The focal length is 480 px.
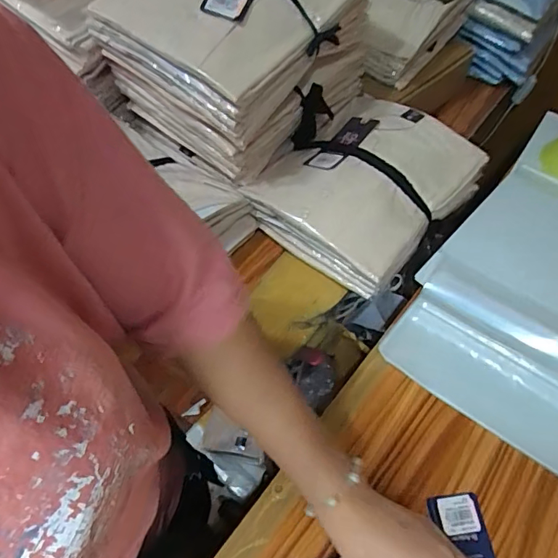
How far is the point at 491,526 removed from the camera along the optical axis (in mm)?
430

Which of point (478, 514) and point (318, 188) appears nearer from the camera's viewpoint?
point (478, 514)

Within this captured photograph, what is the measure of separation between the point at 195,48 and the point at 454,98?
49.8 cm

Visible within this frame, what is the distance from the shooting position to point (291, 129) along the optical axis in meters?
0.627

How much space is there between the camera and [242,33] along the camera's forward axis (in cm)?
49.7

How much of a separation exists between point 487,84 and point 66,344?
2.864 ft

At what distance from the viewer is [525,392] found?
517 millimetres

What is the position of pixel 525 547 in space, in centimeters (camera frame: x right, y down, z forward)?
(22.6, 24.7, 41.8)

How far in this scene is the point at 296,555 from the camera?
41.1 centimetres

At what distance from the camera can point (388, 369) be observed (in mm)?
516

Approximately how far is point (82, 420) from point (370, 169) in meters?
0.472

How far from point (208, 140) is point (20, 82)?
39.5cm

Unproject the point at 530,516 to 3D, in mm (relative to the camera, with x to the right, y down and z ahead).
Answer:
(239, 226, 432)

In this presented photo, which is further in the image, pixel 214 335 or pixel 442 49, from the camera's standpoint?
pixel 442 49

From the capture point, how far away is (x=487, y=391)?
53.2cm

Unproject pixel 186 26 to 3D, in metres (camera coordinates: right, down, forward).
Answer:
(-0.092, -0.251, 0.491)

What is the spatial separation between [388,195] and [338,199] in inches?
2.44

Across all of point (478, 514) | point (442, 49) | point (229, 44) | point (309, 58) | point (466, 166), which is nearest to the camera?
point (478, 514)

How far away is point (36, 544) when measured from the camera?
20.5 cm

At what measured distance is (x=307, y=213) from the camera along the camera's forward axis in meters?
0.554

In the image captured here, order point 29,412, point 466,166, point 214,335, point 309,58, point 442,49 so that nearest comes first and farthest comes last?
point 29,412
point 214,335
point 309,58
point 466,166
point 442,49

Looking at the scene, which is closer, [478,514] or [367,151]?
[478,514]

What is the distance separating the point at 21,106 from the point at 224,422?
3.670 feet
